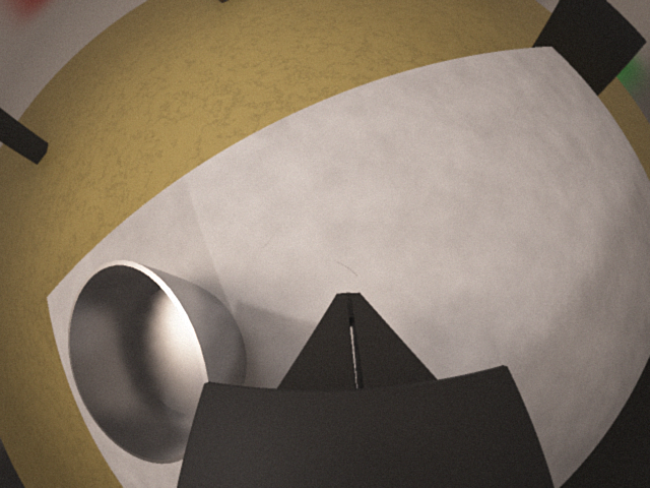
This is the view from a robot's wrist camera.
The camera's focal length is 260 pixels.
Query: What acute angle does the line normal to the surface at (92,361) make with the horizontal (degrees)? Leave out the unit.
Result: 3
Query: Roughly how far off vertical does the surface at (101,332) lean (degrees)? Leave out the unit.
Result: 4
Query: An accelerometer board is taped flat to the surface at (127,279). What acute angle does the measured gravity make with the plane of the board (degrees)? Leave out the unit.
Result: 4
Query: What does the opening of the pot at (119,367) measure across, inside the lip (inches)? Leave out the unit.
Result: 5.5
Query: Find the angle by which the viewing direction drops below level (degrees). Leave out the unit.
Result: 77
